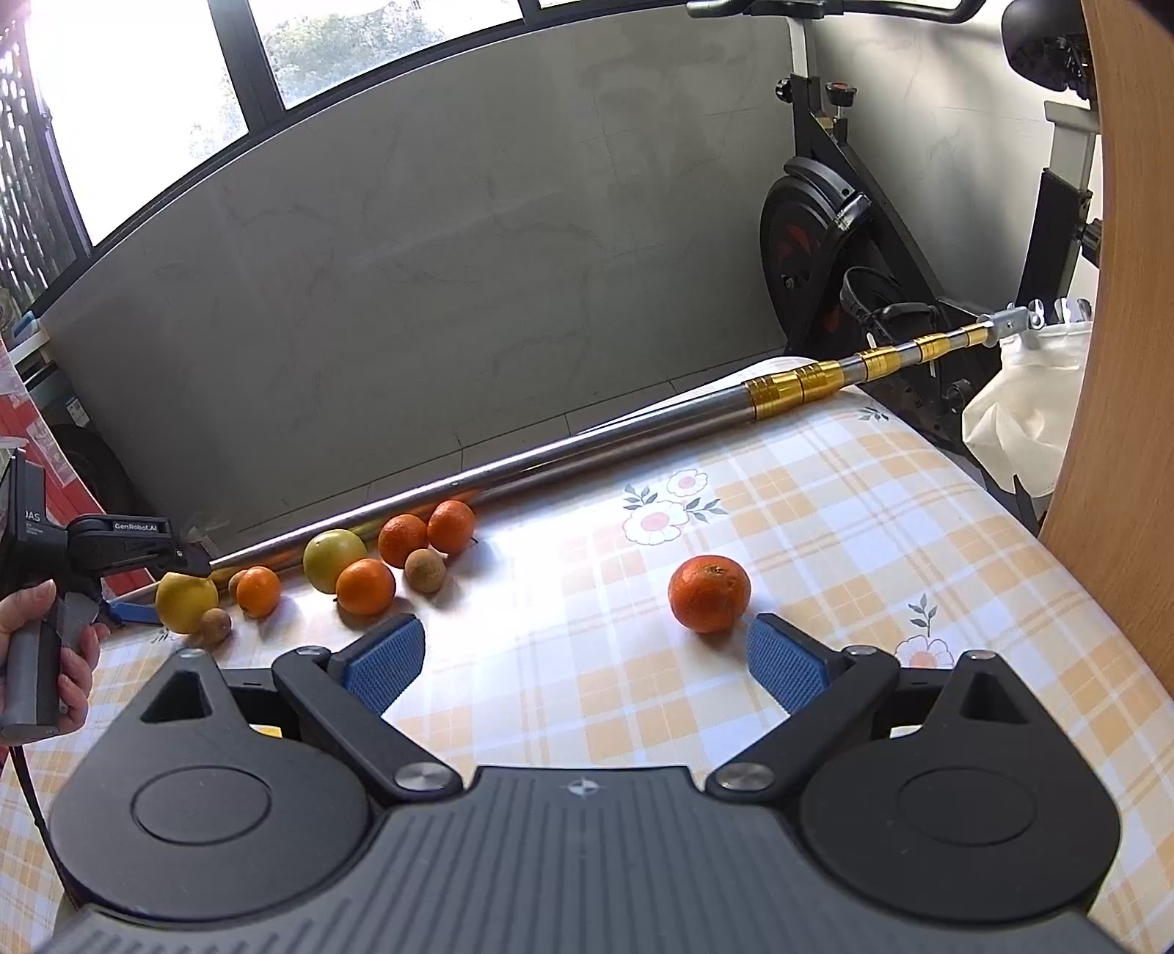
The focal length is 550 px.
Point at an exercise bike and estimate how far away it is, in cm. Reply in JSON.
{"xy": [850, 279], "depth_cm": 58.5}
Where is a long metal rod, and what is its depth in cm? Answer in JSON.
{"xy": [748, 402], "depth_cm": 37.1}
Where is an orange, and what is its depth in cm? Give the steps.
Pixel: (706, 588)
Edges: (668, 594), (750, 594)
Span in the image = 750 - 668 = 82 px
Real span ≈ 3.8 cm
Distance from the camera = focal length × real span / span in the image = 550 × 3.8 / 82 = 25.5 cm
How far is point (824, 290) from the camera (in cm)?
91.0
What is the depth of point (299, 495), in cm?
148.0
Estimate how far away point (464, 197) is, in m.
1.11
